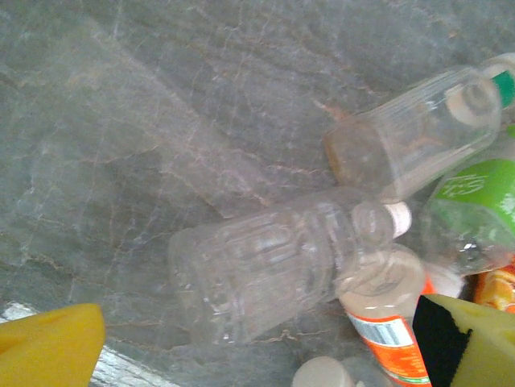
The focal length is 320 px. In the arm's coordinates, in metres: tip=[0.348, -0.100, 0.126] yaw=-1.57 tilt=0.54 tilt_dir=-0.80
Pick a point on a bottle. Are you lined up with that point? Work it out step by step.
Bottle: at (245, 273)
Going straight down, the gripper lands at: (218, 269)
Gap right in the image ≈ 0.012 m
Gap up in the image ≈ -0.004 m
Image right, in the arm's axes = (cos(yaw), sin(yaw)) = (cos(-1.57), sin(-1.57)) = (0.001, -1.000)
Image up, in the arm's axes = (-sin(yaw), cos(yaw)) = (1.000, 0.001)
Move = gap right × image right + gap up × image up = 0.012 × (0.001, -1.000) + (-0.004) × (1.000, 0.001) = (-0.004, -0.012) m
Goal = tip + move = (0.348, -0.100) + (-0.004, -0.012) = (0.344, -0.112) m
Distance to move = √((-0.004)² + (-0.012)²) = 0.013 m
Lined up (within 0.02 m)? 0.013 < 0.02, so yes
